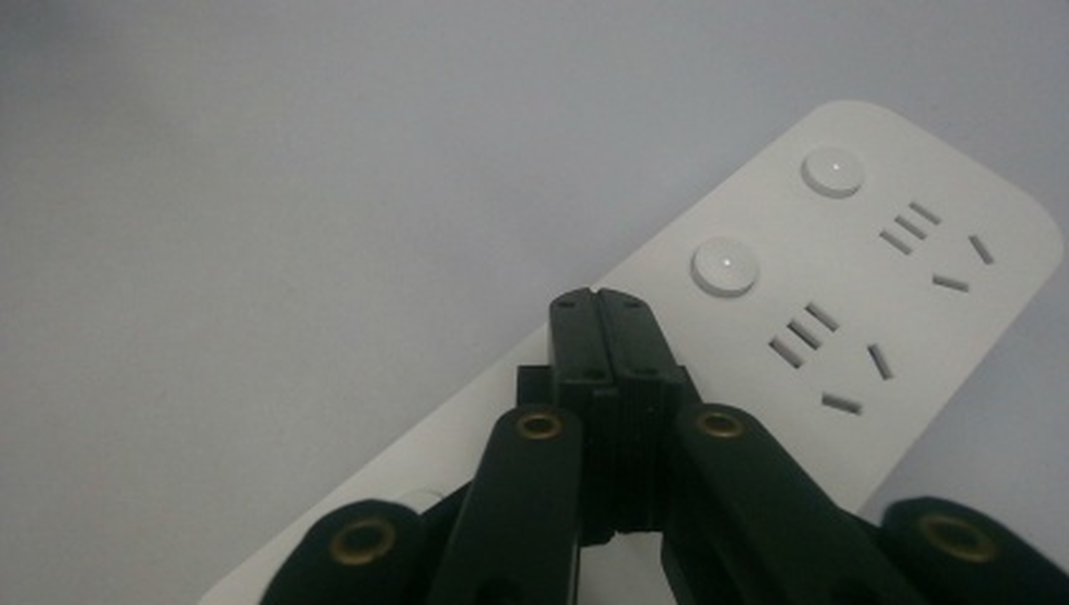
> Can you estimate how wide the round button located at <724, 270> actually is?
1.5 centimeters
> What's the depth of the round button located at <724, 270> in this frame?
12.0 centimeters
